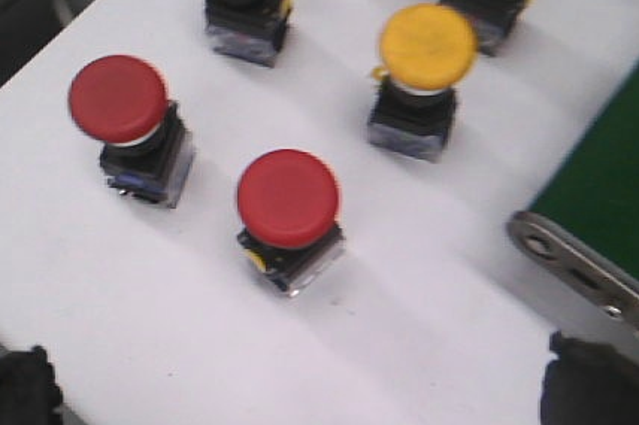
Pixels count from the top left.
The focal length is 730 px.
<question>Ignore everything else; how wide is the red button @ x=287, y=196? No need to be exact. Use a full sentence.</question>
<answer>Width-wise, the red button @ x=287, y=196 comes in at 4 cm.</answer>
